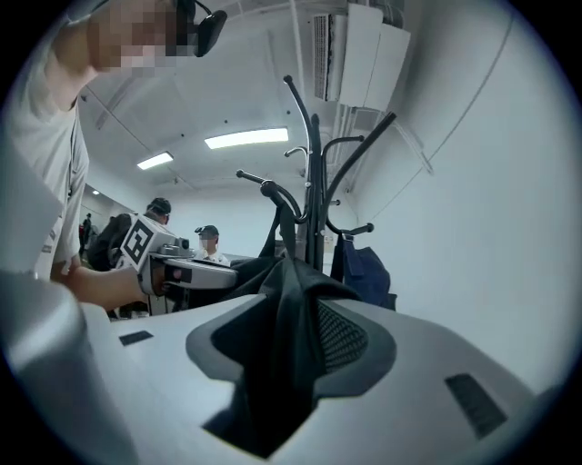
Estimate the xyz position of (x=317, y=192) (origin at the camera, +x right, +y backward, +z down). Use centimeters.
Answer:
(5.4, -27.4, -7.8)

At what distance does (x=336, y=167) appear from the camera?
2261 millimetres

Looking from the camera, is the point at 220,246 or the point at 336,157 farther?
the point at 220,246

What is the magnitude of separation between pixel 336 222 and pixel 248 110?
246.1 centimetres

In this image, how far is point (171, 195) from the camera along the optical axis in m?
3.282

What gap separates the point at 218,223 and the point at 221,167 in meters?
1.245

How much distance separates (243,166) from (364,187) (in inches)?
93.49

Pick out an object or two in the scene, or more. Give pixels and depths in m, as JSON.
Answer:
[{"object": "dark blue bag", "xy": [363, 273], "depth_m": 0.191}, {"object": "rack pole", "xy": [314, 173], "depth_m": 0.287}]

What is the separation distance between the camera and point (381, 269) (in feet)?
0.685

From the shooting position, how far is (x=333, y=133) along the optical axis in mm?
1673

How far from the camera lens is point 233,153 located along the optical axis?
233.8 cm

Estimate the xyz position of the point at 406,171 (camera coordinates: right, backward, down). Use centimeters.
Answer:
(113.2, -106.4, -58.3)

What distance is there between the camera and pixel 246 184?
304.1cm

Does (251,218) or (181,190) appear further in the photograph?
(181,190)

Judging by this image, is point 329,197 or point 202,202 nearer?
point 329,197

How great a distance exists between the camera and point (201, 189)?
126.43 inches

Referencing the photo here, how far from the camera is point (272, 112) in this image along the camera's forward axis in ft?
5.509

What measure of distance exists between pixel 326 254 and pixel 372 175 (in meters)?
1.506
